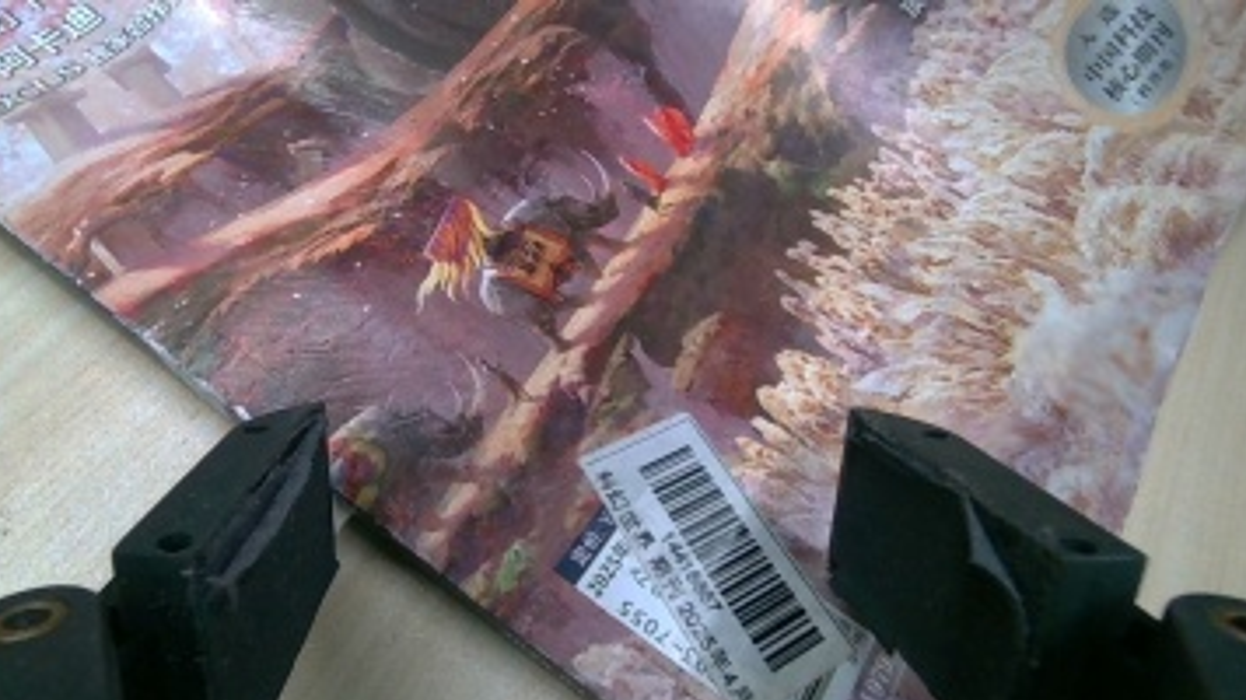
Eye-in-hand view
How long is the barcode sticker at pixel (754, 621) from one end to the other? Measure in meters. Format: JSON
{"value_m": 0.047}
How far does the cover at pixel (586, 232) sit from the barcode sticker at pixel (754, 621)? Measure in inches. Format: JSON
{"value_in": 3.1}
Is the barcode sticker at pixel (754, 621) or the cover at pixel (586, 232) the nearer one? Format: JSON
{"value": "barcode sticker"}
